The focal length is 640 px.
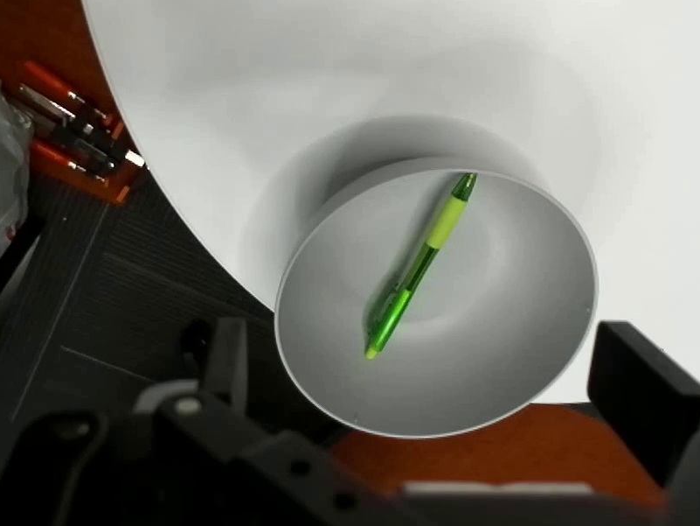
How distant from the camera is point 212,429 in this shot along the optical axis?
0.106m

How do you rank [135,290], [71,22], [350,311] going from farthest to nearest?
1. [135,290]
2. [71,22]
3. [350,311]

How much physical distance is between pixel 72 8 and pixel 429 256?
867 mm

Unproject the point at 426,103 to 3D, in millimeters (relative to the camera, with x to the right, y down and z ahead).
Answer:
(41, -85, 350)

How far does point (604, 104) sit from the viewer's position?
14.23 inches

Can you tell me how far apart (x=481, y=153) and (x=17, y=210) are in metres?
0.917

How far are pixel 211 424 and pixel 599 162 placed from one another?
326 millimetres

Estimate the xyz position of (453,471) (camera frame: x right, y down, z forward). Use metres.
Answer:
(0.235, 0.476, 1.484)

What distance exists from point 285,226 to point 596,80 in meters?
0.185

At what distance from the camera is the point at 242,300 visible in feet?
4.207

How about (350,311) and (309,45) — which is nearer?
(309,45)

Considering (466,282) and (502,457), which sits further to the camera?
(502,457)

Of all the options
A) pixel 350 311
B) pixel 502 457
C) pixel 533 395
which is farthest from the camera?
pixel 502 457

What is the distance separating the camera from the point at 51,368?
1.310 meters

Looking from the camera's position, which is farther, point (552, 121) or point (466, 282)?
point (466, 282)

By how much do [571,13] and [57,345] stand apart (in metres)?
1.227

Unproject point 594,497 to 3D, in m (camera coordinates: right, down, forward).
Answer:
(0.036, 0.035, 0.098)

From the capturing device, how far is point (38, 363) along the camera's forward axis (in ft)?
4.271

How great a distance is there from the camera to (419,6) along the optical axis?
0.326m

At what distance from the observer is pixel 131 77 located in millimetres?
325

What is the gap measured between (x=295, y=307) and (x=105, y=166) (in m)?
0.860

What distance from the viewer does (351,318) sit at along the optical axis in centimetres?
39.4

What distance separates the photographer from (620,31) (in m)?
0.344
